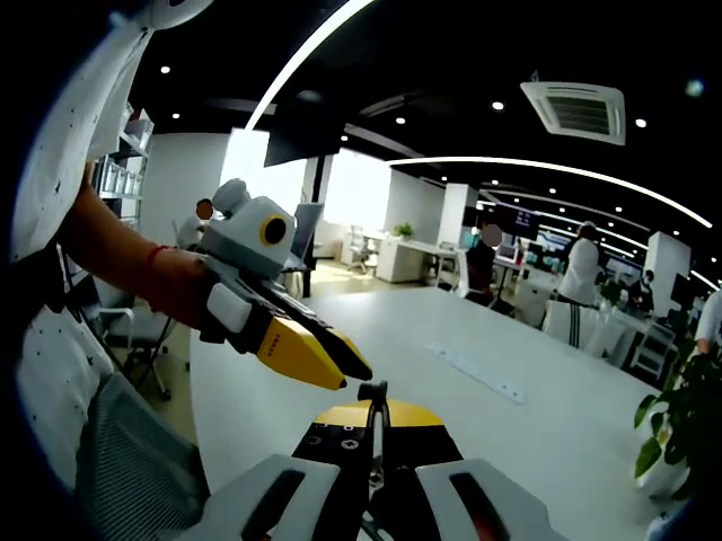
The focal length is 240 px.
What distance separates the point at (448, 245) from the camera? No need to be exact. About 4.64 meters
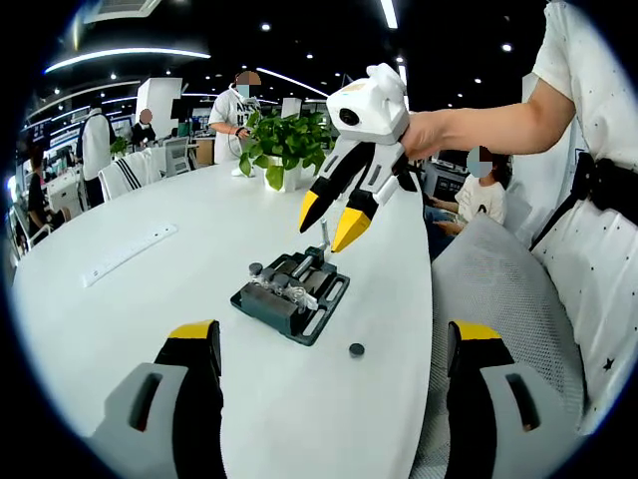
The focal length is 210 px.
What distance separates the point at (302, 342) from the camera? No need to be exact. About 0.24 meters
